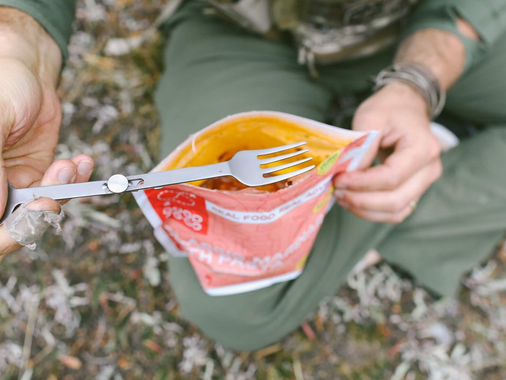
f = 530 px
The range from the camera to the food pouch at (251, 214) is 31.0 centimetres.
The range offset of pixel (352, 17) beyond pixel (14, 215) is 18.2 centimetres.
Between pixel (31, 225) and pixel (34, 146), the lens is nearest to pixel (31, 225).
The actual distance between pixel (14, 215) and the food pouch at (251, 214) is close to 12.9 centimetres.
